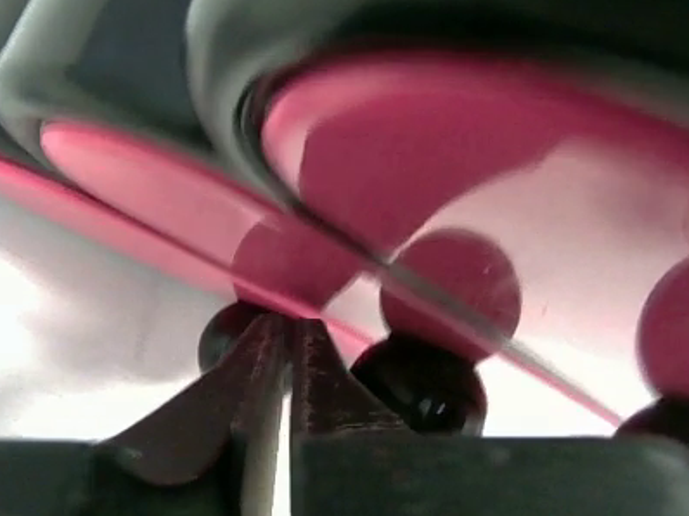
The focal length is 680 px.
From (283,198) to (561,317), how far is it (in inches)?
1.55

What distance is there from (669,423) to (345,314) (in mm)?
63

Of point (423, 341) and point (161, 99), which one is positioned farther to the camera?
point (423, 341)

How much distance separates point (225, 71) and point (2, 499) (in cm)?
4.2

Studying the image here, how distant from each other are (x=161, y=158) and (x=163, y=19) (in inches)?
0.70

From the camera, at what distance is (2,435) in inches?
6.92

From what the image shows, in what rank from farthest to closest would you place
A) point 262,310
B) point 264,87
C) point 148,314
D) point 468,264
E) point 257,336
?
point 148,314 → point 262,310 → point 257,336 → point 468,264 → point 264,87

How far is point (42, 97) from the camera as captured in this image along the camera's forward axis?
0.09 meters

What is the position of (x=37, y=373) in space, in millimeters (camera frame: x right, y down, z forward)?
(-84, 31, 181)

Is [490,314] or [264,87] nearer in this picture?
[264,87]

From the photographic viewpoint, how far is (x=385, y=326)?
0.445 ft

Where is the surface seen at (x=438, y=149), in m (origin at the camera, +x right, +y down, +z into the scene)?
(0.008, -0.010, 0.061)

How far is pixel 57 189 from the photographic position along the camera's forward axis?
5.01 inches

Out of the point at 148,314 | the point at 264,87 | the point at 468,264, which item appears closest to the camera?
the point at 264,87

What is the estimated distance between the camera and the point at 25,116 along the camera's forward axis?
0.09 meters

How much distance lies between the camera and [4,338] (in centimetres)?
17.4

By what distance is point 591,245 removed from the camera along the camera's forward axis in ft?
0.22

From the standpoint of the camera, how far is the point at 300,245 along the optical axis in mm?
108

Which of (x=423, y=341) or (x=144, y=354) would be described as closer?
(x=423, y=341)

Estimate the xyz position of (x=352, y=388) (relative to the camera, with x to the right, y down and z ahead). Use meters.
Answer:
(0.001, 0.019, 0.101)

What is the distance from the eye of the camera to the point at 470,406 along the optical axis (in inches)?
5.19

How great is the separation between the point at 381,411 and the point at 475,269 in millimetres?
24
